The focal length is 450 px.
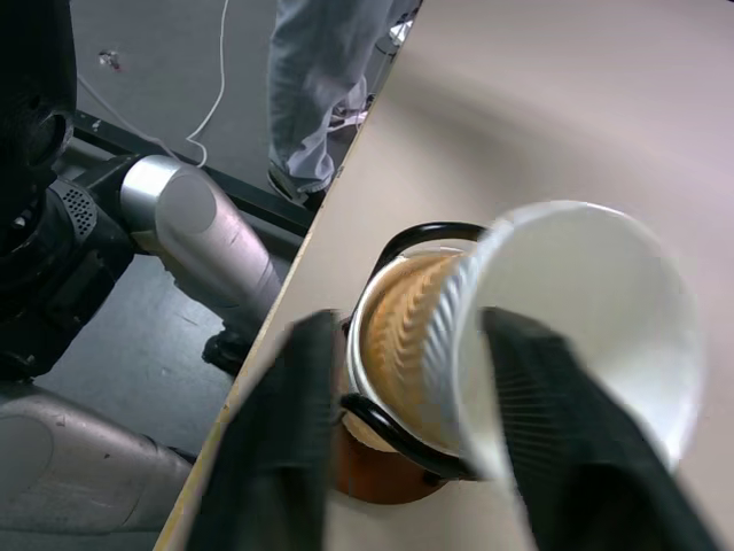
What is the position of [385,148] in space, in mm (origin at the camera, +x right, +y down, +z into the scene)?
(20, -93, 330)

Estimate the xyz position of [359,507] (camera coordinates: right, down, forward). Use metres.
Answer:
(0.000, 0.117, 0.226)

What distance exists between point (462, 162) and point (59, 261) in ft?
1.044

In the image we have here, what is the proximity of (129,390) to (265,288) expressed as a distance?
0.571 metres

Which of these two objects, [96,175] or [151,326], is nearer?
[96,175]

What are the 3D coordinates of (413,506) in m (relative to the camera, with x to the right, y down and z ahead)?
(0.028, 0.118, 0.229)

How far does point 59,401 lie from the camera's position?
37.2 centimetres

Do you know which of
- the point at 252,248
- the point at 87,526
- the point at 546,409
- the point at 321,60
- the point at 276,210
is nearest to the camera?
the point at 546,409

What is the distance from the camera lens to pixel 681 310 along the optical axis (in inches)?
4.26

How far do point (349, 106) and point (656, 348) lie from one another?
42.69 inches

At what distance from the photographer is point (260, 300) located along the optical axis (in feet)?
1.819

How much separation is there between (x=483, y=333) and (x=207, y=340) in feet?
3.255

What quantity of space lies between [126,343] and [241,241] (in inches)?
24.75

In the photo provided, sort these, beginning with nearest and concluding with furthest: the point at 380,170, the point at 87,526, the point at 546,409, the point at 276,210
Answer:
the point at 546,409 < the point at 380,170 < the point at 87,526 < the point at 276,210

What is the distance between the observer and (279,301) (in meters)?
0.269

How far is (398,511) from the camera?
22.8 centimetres

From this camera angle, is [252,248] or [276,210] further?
[276,210]

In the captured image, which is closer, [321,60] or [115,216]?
[115,216]

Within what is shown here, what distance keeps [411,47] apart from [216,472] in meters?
0.396

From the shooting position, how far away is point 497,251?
10.6cm

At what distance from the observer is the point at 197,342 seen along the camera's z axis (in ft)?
3.287

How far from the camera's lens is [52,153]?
0.263m

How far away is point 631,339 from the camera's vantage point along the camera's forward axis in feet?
0.374
